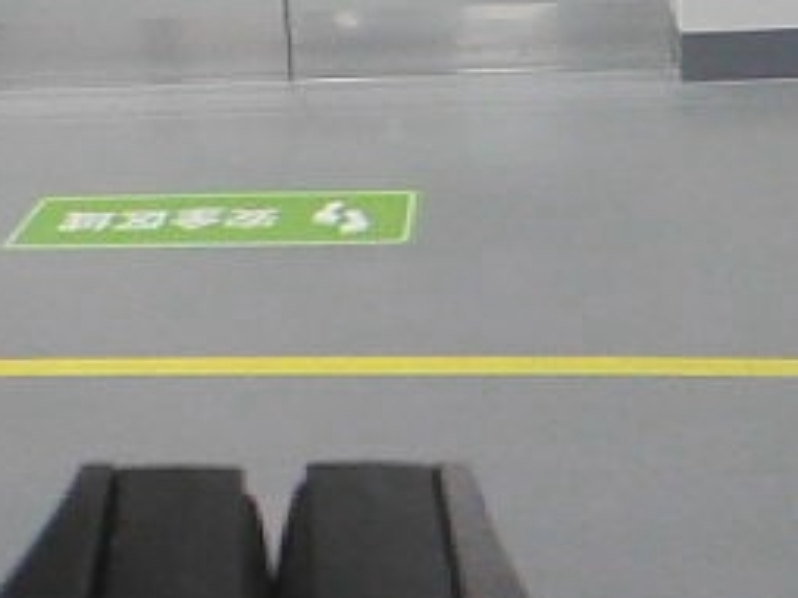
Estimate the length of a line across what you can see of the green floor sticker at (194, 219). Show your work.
Actual span ≈ 71.2 cm
Endpoints: (23, 222), (414, 217)
Apparent span = sqrt((414 - 23)^2 + (222 - 217)^2) = 391 px
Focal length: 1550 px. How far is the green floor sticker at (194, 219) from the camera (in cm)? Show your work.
Distance = focal length * actual span / apparent span = 1550 * 71.2 / 391 = 282.3 cm
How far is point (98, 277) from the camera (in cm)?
255.9
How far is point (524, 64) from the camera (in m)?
3.491
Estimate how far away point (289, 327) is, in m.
2.315
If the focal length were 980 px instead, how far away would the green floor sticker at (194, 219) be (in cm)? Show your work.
Distance = focal length * actual span / apparent span = 980 * 71.2 / 391 = 178.5 cm
